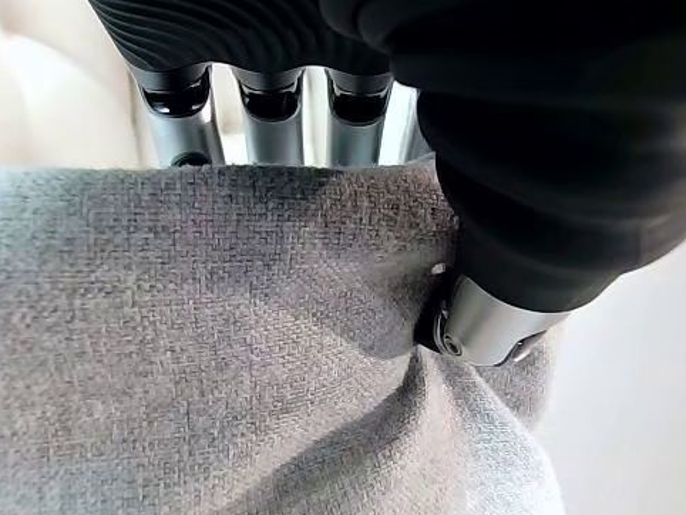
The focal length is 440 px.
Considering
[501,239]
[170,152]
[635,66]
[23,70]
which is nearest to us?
[635,66]

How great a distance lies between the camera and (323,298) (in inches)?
3.08

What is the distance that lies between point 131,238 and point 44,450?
0.04 metres

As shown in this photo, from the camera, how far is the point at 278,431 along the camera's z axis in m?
0.08

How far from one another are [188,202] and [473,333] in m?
0.06

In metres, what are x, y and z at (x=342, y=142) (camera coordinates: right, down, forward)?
(0.000, -0.035, 0.139)

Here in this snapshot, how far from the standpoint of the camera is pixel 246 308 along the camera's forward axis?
7.4 centimetres

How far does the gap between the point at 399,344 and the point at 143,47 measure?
0.08 meters

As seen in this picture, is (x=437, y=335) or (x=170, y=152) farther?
(x=170, y=152)

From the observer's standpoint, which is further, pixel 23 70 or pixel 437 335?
pixel 23 70

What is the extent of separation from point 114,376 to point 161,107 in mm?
79

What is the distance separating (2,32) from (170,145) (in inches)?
19.44

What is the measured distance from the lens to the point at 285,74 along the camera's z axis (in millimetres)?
104

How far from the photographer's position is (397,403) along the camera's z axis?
9.4 cm

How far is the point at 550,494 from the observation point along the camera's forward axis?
0.12 m

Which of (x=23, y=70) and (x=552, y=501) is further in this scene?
(x=23, y=70)

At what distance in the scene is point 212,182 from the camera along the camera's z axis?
78 millimetres

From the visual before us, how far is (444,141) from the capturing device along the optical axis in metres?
0.06

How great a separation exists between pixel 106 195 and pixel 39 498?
59 millimetres

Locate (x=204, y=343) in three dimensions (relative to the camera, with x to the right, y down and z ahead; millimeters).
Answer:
(-24, 15, 75)

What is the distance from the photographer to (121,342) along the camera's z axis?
0.08 meters

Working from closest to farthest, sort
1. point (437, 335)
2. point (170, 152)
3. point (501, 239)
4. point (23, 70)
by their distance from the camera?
point (501, 239)
point (437, 335)
point (170, 152)
point (23, 70)

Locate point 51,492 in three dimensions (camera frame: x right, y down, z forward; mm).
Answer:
(-55, 45, 77)
